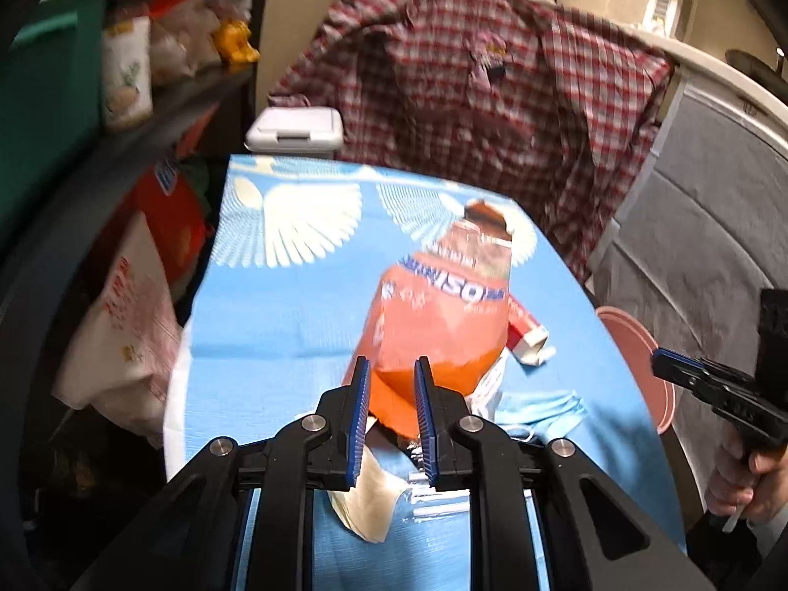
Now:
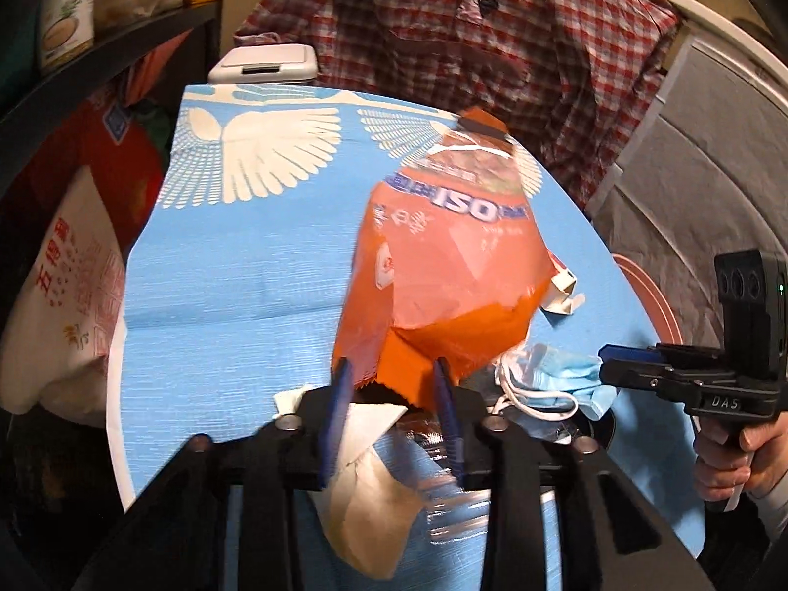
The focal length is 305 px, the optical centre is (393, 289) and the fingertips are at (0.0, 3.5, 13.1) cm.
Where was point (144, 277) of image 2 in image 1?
[204, 319]
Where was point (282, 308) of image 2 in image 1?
[313, 351]
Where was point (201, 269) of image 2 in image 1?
[249, 317]
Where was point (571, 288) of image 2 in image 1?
[543, 343]
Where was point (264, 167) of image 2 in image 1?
[298, 237]
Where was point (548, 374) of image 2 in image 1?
[509, 411]
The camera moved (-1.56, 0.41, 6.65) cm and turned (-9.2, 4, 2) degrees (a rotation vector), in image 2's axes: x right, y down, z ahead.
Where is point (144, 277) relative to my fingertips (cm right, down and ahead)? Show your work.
In image 1: (204, 319)
Lens distortion: too large to triangulate
Depth by eye ≈ 14.1 cm
Right of the camera ≈ -15.4 cm
Down from the camera ≈ -0.7 cm
Offset = (right, down, depth) − fingertips = (-15.4, -0.7, 14.1) − (0.0, 3.5, 13.1) = (-15.4, -4.2, 1.0) cm
Would closing now pinch that exact spot? no
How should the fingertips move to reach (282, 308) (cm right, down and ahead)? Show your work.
In image 1: (313, 351)
Lens distortion: too large to triangulate
Depth by eye ≈ 17.0 cm
Right of the camera ≈ -6.5 cm
Down from the camera ≈ 1.1 cm
Offset = (right, down, depth) − fingertips = (-6.5, 1.1, 17.0) − (0.0, 3.5, 13.1) = (-6.5, -2.4, 3.9) cm
Would closing now pinch that exact spot? no
